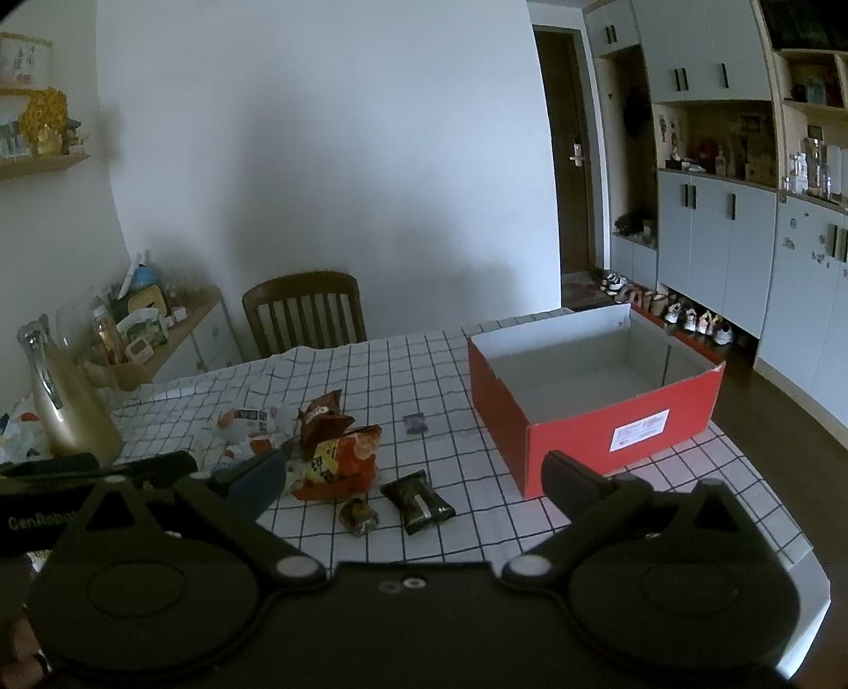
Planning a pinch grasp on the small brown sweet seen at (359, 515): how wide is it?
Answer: 3.8cm.
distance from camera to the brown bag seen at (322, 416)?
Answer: 51.9cm.
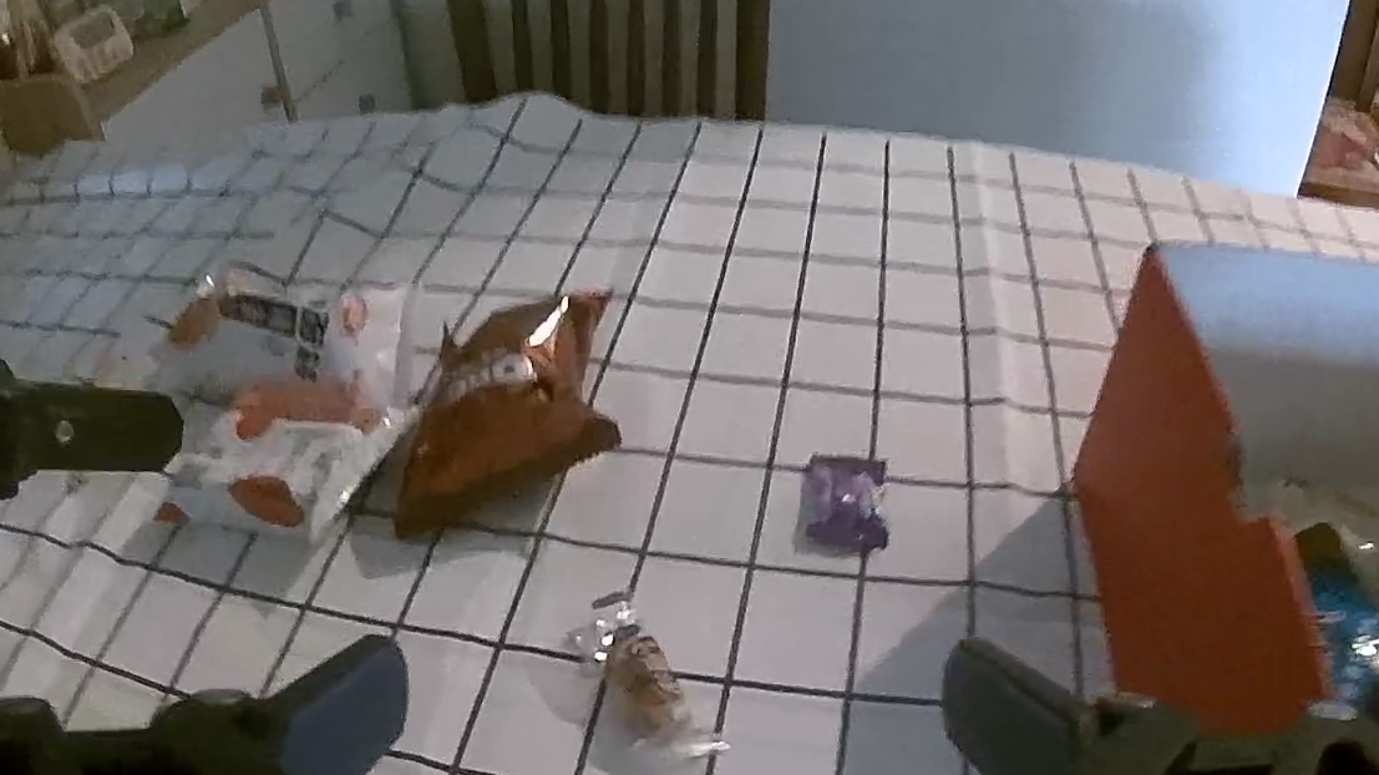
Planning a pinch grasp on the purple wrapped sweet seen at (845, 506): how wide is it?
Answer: 3.1cm.
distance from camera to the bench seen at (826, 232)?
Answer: 46.3cm.
